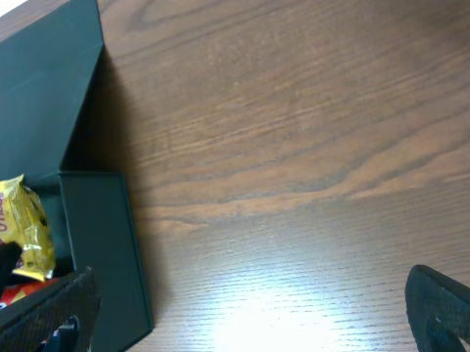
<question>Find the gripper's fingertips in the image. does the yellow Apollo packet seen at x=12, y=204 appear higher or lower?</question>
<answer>higher</answer>
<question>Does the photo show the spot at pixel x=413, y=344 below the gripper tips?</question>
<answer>yes</answer>
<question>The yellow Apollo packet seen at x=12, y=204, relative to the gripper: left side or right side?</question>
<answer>left</answer>
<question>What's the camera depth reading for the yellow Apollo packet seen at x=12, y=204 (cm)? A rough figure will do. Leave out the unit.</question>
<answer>30</answer>
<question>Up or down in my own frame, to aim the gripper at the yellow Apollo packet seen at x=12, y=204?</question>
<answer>down</answer>
